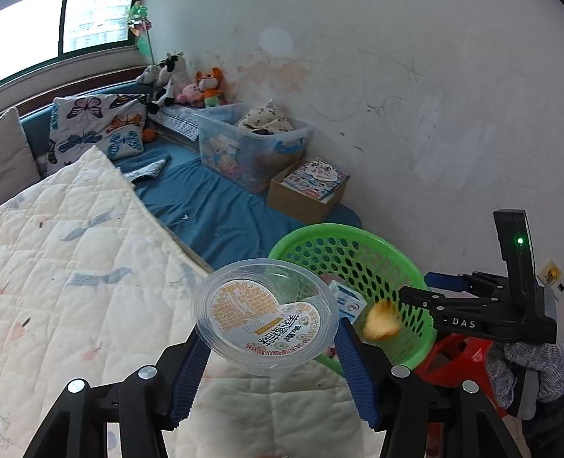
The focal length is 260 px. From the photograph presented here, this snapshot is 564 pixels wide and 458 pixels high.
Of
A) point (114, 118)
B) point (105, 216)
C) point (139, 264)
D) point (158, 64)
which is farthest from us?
point (158, 64)

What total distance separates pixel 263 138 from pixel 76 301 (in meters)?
0.743

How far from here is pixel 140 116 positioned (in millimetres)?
1224

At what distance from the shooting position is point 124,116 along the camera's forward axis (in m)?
1.137

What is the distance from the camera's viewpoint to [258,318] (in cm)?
11.3

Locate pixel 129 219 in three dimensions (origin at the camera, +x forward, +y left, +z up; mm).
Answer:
(314, 213, 19)

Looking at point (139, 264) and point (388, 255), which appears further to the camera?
point (388, 255)

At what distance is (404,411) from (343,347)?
0.168 feet

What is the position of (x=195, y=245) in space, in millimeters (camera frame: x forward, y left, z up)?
(724, 254, -45)

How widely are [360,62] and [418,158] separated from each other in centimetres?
39.9

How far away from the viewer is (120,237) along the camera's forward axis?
286 millimetres

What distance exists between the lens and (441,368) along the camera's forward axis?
1.953 feet

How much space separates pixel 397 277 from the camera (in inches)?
16.43

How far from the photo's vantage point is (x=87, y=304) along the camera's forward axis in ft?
0.671

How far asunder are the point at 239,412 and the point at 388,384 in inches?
6.14

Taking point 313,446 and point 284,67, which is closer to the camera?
point 313,446

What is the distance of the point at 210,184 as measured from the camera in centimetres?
97.4
